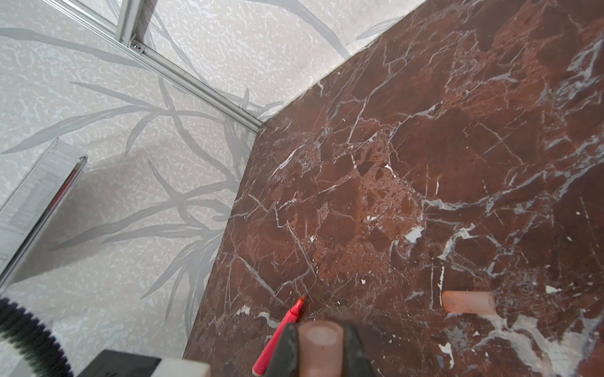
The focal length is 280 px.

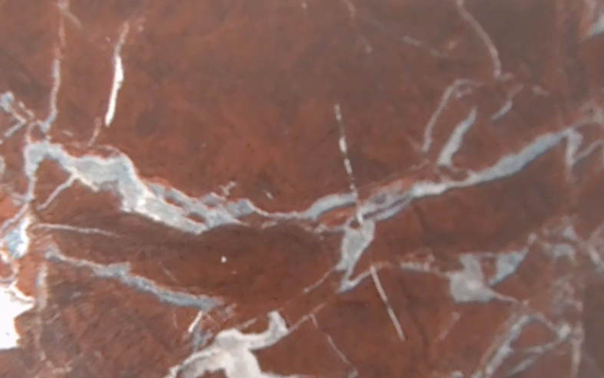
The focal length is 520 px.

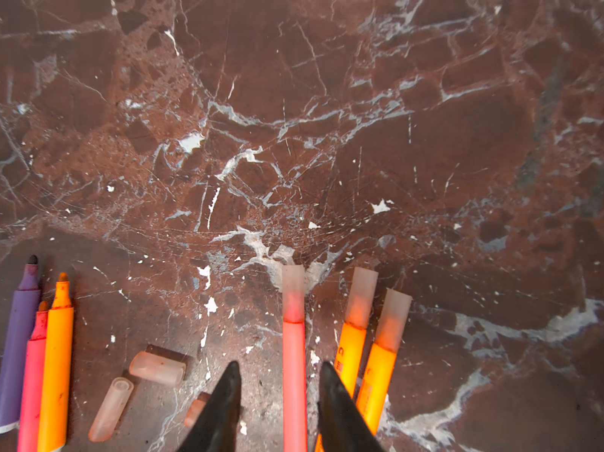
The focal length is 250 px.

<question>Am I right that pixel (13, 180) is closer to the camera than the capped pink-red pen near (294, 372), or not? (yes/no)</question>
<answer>No</answer>
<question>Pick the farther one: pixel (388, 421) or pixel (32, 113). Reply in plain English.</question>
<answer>Given pixel (388, 421) and pixel (32, 113), the farther one from the lens is pixel (32, 113).</answer>
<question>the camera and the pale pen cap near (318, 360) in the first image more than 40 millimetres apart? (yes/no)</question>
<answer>Yes</answer>
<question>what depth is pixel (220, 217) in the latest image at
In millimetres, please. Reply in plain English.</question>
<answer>From the lens, pixel (220, 217) in the latest image is about 193 millimetres away.</answer>
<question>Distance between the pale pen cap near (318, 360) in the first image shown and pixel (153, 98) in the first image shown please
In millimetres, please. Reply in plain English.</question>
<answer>The distance of the pale pen cap near (318, 360) in the first image shown from pixel (153, 98) in the first image shown is about 826 millimetres.</answer>
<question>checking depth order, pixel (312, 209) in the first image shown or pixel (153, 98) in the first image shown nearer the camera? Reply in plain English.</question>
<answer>Of the two, pixel (312, 209) in the first image shown and pixel (153, 98) in the first image shown, the one nearest the camera is pixel (312, 209) in the first image shown.</answer>
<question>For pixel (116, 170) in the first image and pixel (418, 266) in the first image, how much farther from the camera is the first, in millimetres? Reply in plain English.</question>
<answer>The range offset of pixel (116, 170) in the first image beyond pixel (418, 266) in the first image is 404 millimetres.</answer>
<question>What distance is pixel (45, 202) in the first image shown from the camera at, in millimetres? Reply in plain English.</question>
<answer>The depth of pixel (45, 202) in the first image shown is 522 millimetres.</answer>
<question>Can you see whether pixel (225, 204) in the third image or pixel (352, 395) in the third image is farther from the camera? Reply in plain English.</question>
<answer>Of pixel (225, 204) in the third image and pixel (352, 395) in the third image, the one with the larger depth is pixel (225, 204) in the third image.</answer>
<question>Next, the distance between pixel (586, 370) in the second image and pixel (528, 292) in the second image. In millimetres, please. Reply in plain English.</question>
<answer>The direct distance between pixel (586, 370) in the second image and pixel (528, 292) in the second image works out to 17 millimetres.</answer>
